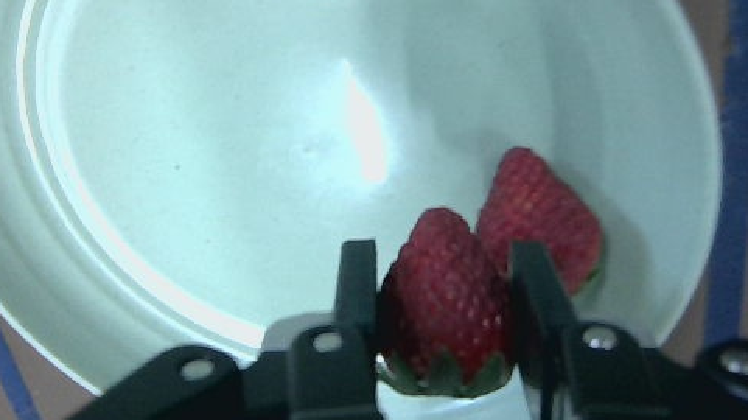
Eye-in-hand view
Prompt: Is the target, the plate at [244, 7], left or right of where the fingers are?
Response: left

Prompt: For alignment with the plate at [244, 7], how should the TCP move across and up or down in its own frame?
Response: 4.9 cm left, 5.8 cm up

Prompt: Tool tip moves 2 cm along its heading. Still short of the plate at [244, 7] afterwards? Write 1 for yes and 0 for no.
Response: 1

